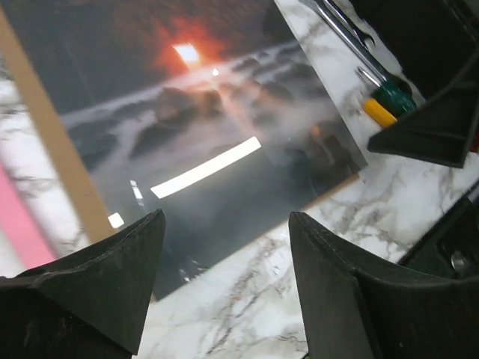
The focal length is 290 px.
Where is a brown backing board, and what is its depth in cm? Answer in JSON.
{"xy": [73, 176], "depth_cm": 26.2}
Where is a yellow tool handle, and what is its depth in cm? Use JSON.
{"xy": [371, 106], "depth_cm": 39.6}
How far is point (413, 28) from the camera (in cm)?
39.9
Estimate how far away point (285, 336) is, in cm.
29.8
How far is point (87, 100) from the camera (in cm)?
28.0
